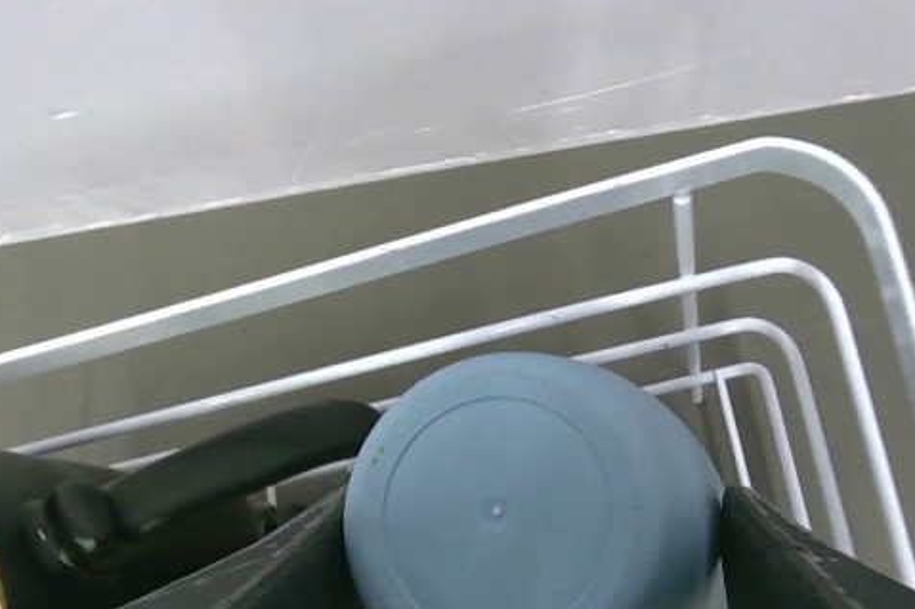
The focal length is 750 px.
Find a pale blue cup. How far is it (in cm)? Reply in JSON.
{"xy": [531, 531], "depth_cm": 11.2}
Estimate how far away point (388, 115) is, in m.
0.245
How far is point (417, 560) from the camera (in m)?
0.114
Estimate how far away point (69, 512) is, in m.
0.141
